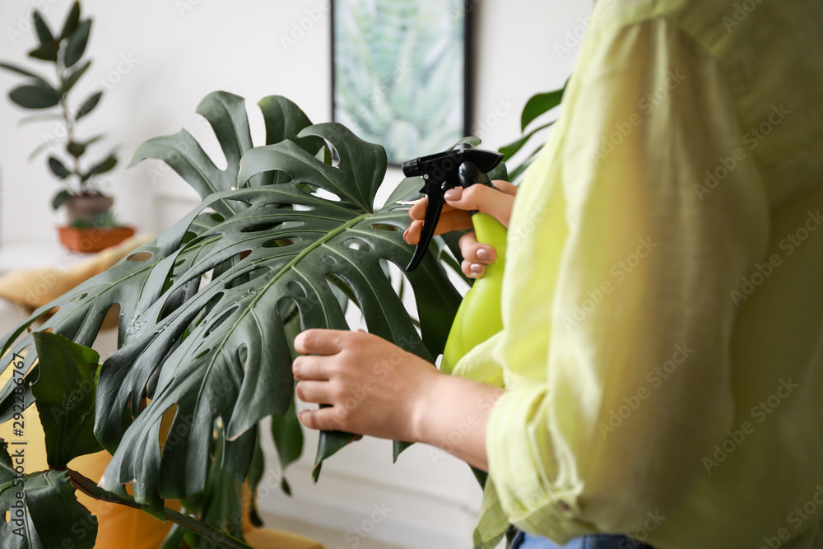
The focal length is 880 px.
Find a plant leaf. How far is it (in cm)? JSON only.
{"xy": [261, 309], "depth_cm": 72.5}
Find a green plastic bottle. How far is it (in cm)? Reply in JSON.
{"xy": [478, 298], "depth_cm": 68.6}
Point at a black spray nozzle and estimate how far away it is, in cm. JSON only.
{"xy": [446, 179], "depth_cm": 69.7}
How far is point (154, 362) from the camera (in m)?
0.735
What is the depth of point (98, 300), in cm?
88.8
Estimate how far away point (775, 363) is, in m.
0.554
